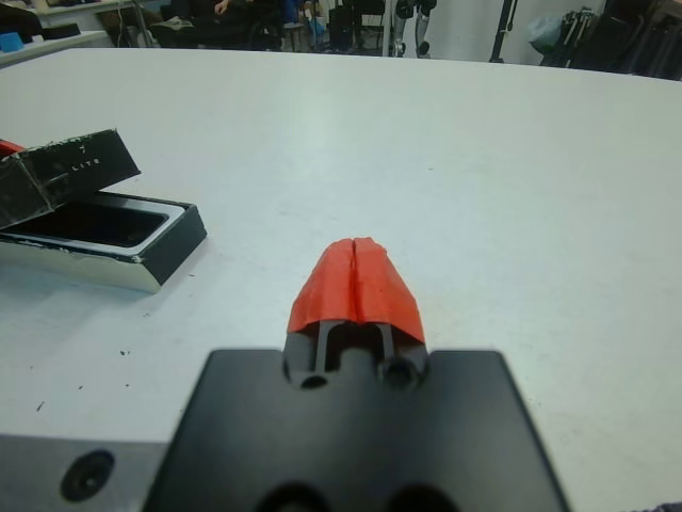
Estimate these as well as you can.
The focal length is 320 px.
Input: Need depth of the surface at 441,19 from the camera.
A: 2203 mm
B: 4358 mm
C: 3099 mm
D: 6130 mm
Output: A
Input: Need depth of the surface at 159,348 from the camera.
A: 67 mm
B: 131 mm
C: 255 mm
Output: B
Input: Need depth of the surface at 461,83 from the camera.
A: 229 mm
B: 126 mm
C: 70 mm
D: 413 mm
Output: D
Input: Need depth of the surface at 101,174 from the camera.
A: 163 mm
B: 318 mm
Output: A
